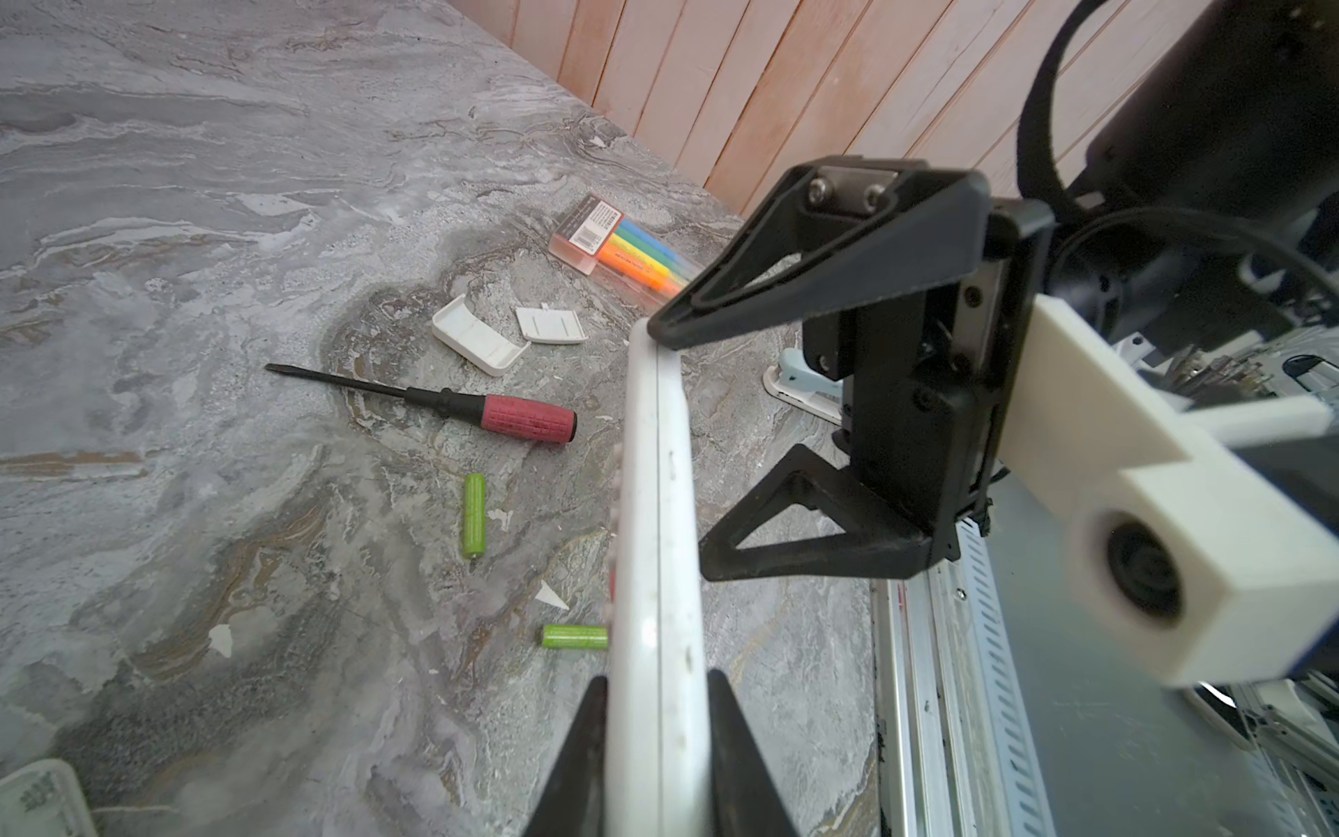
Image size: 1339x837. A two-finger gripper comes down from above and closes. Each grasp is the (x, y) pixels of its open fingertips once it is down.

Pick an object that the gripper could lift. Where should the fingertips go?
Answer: [[438, 518], [503, 517]]

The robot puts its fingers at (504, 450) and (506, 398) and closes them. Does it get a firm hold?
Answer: Yes

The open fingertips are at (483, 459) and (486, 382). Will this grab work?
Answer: Yes

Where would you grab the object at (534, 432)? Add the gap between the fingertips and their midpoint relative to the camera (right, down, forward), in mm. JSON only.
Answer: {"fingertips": [[446, 435], [456, 385]], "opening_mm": 34, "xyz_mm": [-120, -12, 276]}

